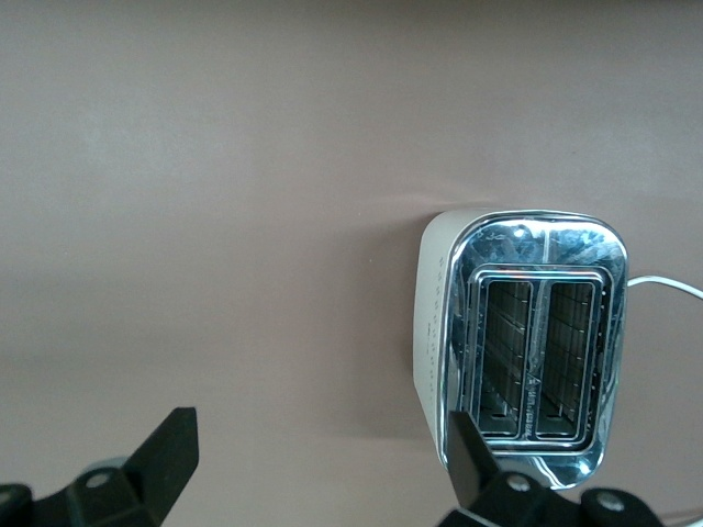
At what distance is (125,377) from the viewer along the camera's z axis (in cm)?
54.4

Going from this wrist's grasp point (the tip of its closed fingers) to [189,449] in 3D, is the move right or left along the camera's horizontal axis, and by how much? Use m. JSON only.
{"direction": "left", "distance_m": 0.045}

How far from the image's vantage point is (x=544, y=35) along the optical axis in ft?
1.60

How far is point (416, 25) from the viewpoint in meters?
0.49

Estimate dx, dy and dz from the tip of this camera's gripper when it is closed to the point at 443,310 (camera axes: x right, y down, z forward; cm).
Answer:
(8.5, -2.2, 19.2)

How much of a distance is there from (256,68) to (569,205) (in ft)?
1.34

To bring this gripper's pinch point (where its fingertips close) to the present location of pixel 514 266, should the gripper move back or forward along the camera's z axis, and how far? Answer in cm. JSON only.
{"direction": "forward", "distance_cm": 17.7}

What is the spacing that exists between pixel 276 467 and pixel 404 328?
254 mm

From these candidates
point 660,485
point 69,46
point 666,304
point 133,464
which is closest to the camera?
point 133,464

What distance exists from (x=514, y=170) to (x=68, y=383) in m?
0.62

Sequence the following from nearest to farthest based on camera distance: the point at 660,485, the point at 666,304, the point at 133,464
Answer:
the point at 133,464 < the point at 666,304 < the point at 660,485

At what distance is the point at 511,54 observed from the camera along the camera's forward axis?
492mm

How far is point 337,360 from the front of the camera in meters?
0.54

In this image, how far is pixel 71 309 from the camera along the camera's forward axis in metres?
0.53

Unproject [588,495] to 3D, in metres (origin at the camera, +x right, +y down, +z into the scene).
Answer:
(0.055, 0.055, 0.100)

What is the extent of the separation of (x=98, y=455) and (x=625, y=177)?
761 millimetres

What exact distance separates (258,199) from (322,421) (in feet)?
0.97

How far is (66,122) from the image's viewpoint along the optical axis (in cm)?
49.8

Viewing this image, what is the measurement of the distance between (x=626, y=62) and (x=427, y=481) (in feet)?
1.90

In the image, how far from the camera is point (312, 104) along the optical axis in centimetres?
49.8

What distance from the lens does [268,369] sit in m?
0.54

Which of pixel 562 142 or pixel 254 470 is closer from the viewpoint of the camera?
pixel 562 142

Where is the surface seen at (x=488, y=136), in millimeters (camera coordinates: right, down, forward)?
(159, -153, 504)

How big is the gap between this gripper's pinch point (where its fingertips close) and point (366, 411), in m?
0.41

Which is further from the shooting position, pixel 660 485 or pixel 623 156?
pixel 660 485

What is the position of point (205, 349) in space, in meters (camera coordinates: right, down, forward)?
(-0.189, 0.107, 0.539)

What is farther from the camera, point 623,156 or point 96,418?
point 96,418
